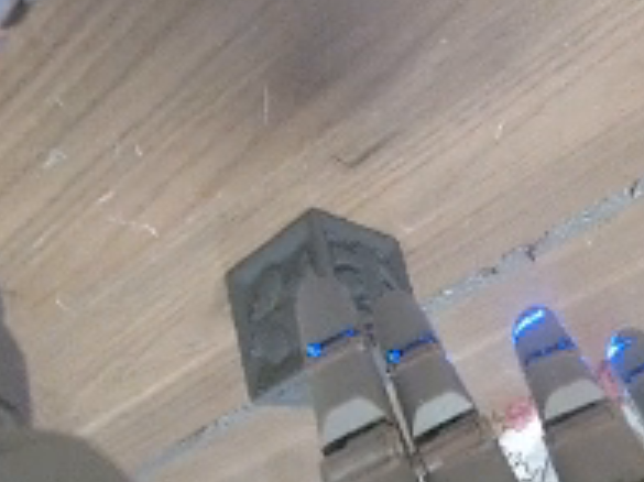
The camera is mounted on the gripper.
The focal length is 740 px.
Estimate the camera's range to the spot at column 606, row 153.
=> around 30.5 cm
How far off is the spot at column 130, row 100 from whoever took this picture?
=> around 23.3 cm
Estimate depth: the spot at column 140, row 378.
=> around 39.6 cm
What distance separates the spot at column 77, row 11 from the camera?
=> around 20.5 cm
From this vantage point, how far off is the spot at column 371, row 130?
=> around 26.2 cm
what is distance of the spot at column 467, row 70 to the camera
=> around 24.6 cm
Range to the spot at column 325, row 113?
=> around 25.2 cm
